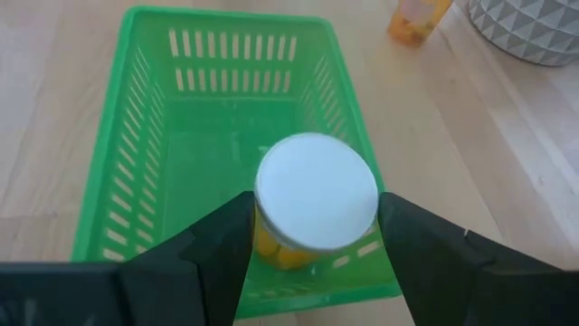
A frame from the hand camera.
| distance from fingertips to the white cap | 0.9 cm |
